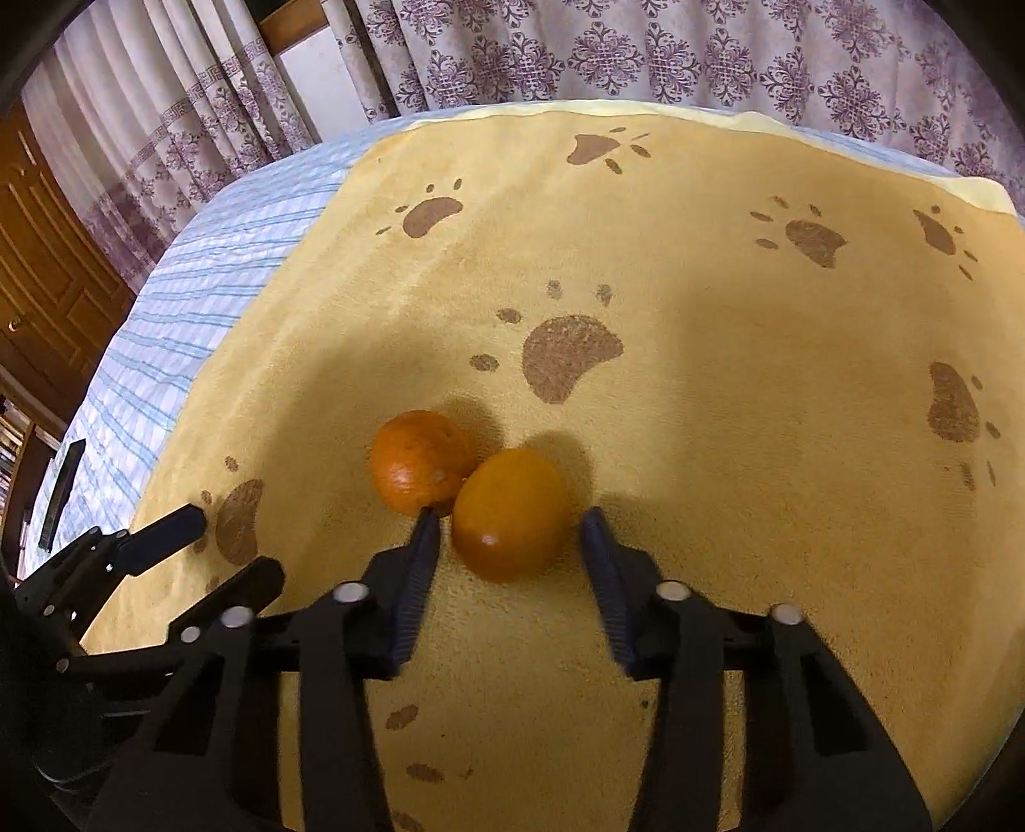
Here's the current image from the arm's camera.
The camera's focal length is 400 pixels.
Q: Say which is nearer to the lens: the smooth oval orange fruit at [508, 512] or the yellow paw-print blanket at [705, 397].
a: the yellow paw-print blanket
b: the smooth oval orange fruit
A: b: the smooth oval orange fruit
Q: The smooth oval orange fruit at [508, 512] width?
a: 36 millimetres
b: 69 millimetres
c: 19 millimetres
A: a: 36 millimetres
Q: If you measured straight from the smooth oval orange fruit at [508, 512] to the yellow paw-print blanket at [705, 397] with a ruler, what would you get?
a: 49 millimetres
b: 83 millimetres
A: b: 83 millimetres
